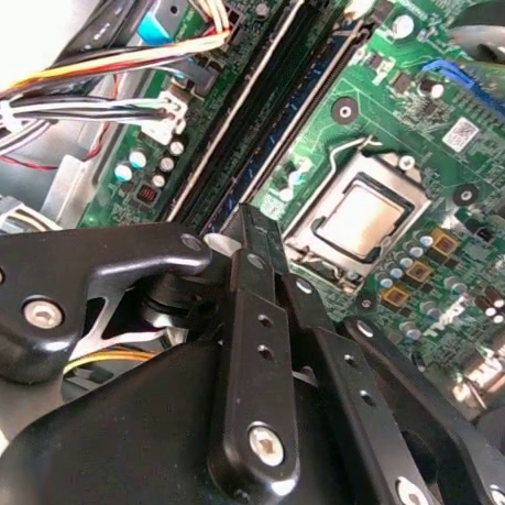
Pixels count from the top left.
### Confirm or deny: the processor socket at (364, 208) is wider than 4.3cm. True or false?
true

